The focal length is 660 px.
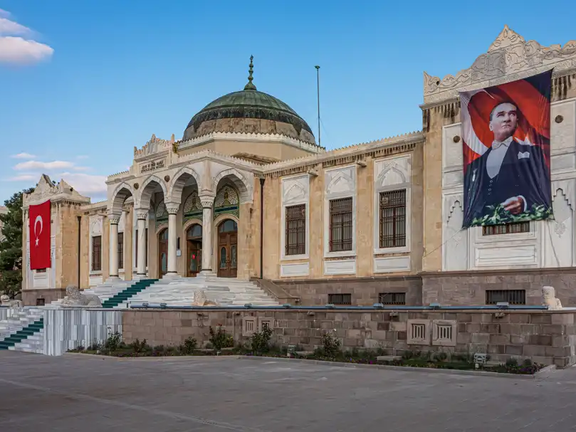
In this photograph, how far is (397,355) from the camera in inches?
634

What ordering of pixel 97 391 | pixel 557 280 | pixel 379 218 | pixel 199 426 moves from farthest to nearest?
pixel 379 218 > pixel 557 280 > pixel 97 391 > pixel 199 426

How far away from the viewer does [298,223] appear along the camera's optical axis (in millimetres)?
26935

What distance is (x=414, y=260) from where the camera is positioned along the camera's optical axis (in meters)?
22.6

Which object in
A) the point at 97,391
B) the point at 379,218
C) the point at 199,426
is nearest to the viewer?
the point at 199,426

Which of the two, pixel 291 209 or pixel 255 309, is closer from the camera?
pixel 255 309

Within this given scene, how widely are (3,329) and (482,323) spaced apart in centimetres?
1906

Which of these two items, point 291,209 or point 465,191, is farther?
point 291,209

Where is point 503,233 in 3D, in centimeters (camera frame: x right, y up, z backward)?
(643, -53, -1948)

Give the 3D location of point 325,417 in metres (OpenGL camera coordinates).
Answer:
(0.53, -2.82, -9.18)

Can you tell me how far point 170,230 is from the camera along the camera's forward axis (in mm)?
27760

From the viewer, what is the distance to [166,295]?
974 inches

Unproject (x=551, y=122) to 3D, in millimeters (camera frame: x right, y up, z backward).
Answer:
(7611, 2715, -18796)

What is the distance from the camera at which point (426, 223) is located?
21329 mm

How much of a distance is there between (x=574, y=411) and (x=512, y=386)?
2503mm

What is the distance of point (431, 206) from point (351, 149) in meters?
4.92

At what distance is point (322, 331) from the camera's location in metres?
17.8

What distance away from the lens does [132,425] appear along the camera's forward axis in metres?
8.75

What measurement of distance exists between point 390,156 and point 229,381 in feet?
42.4

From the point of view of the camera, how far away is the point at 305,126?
111ft

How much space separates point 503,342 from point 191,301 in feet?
41.7

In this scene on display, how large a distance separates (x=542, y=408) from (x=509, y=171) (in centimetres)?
1099
